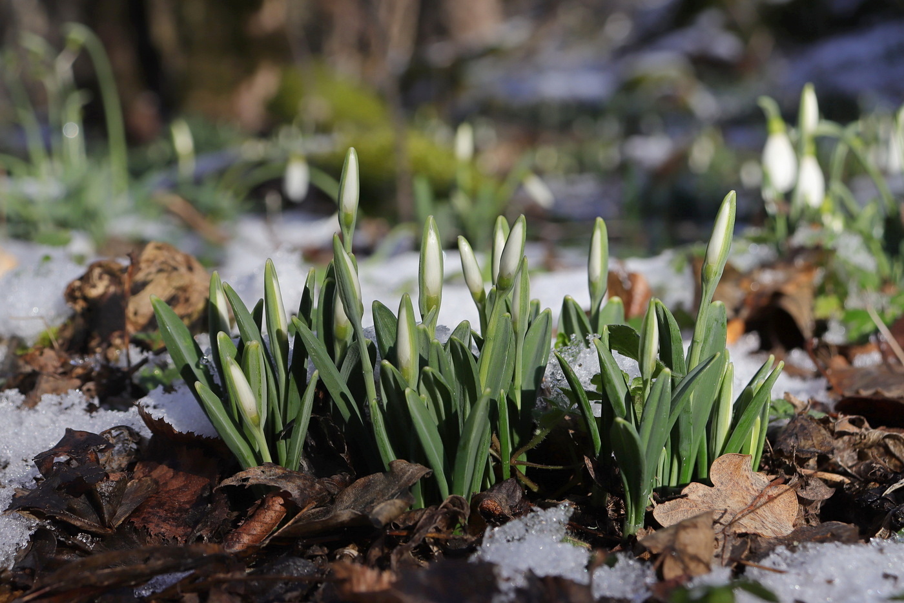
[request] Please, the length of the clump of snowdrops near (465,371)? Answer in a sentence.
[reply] It comes to about 0.184 m.
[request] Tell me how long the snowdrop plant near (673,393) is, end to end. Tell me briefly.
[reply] Around 0.107 m long.
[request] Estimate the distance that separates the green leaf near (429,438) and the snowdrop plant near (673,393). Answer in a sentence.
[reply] It comes to 0.073 m.
